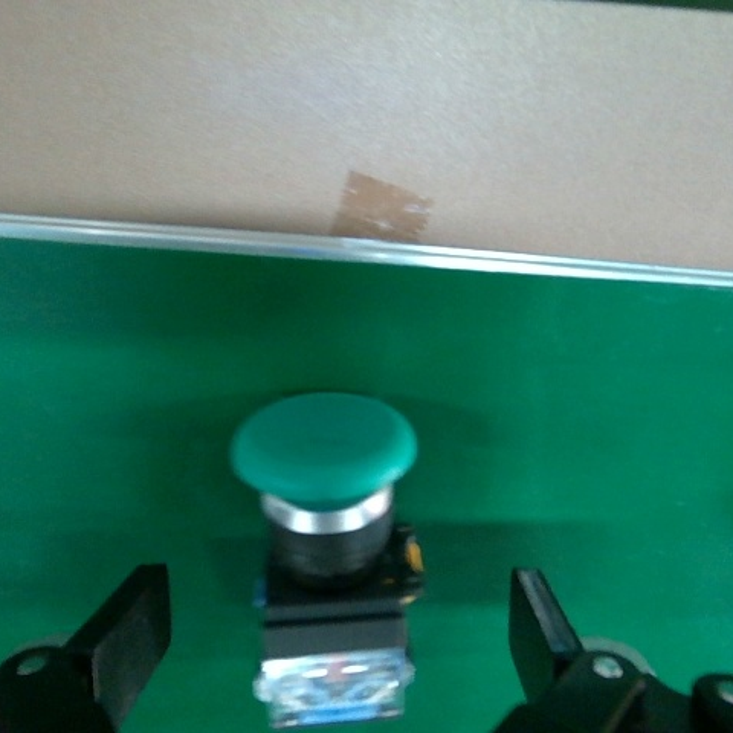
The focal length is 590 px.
The green-capped button sits 0.049m from the gripper's fingertips.
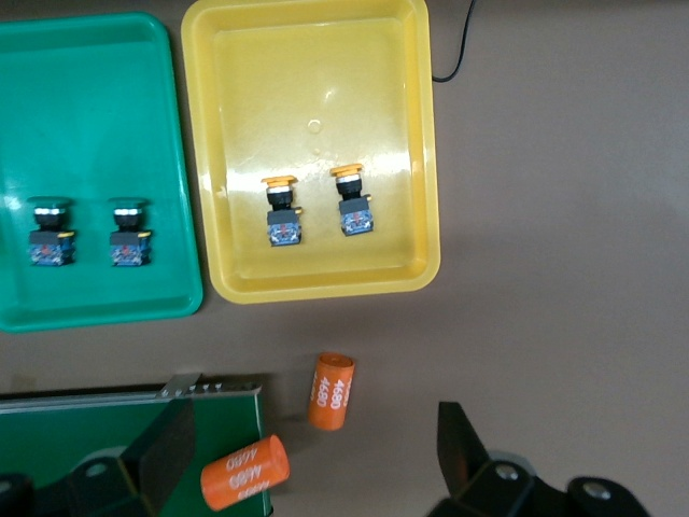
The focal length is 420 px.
The orange cylinder @ (x=259, y=465) sits 0.336m from the gripper's fingertips.
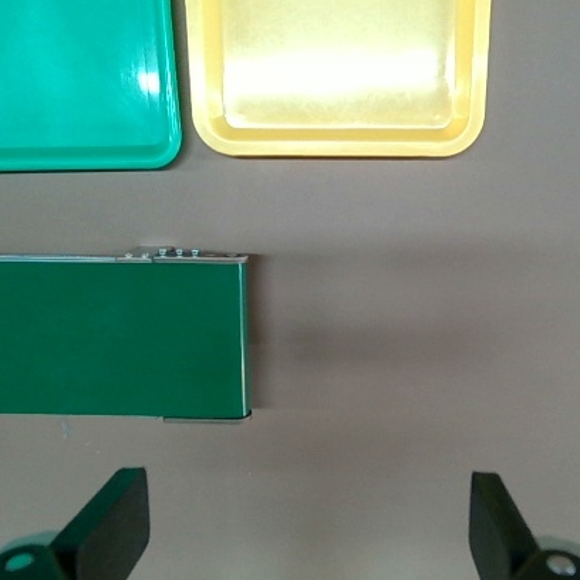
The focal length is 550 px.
The yellow tray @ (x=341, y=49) sits 0.443m from the gripper's fingertips.
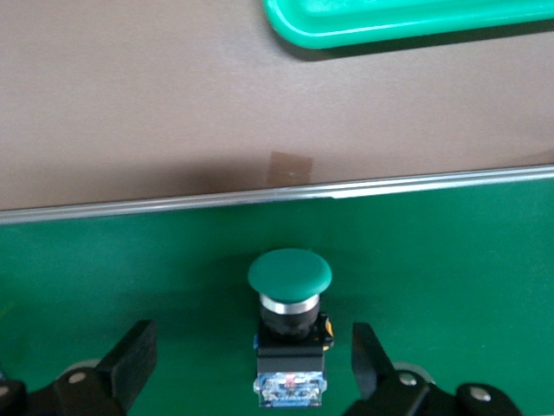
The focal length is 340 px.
The green button sits 0.033m from the gripper's fingertips.
